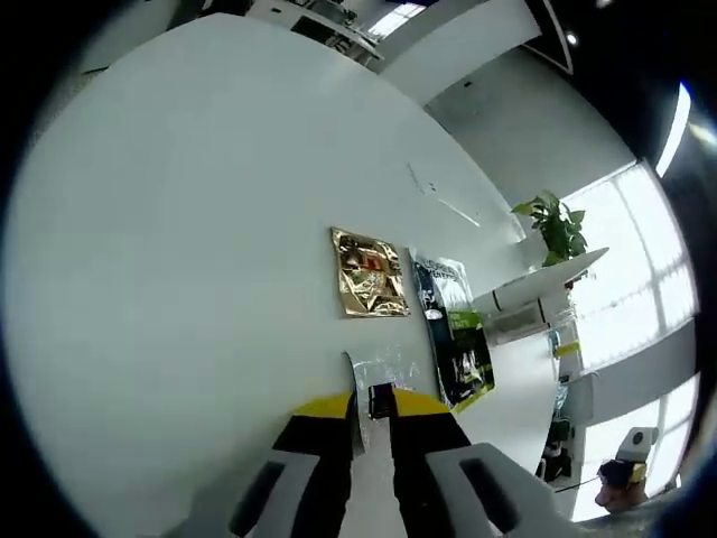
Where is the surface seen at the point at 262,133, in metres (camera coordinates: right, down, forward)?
(-0.085, -0.119, 0.146)

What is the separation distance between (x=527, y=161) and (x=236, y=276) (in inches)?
112.37

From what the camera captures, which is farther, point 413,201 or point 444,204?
point 444,204

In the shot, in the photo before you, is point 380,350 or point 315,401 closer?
point 315,401

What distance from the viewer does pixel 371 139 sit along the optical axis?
26.4 cm

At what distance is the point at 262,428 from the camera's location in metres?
0.085

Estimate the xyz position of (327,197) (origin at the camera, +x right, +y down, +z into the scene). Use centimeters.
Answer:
(-3.2, -6.5, 16.8)

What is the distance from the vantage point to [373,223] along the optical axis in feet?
0.642

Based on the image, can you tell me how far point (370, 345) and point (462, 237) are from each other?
0.265 m

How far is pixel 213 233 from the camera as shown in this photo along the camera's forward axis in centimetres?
10.1

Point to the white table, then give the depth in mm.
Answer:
(202, 258), 94 mm

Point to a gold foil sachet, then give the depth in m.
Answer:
[370,275], 0.168 m

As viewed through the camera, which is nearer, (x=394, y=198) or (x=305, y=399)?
(x=305, y=399)

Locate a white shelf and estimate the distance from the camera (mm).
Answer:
(538,286), 207 mm

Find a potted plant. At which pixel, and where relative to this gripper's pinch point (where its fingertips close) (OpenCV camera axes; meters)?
(551,224), offset (0.777, -0.304, 0.640)

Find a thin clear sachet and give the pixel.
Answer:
(387, 364)

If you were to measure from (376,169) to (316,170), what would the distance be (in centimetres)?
9.0

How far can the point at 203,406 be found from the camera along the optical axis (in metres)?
0.071

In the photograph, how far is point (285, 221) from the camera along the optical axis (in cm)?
13.6

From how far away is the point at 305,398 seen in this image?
0.344 ft

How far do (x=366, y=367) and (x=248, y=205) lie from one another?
0.120 metres

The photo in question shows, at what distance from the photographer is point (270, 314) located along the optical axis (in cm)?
11.0
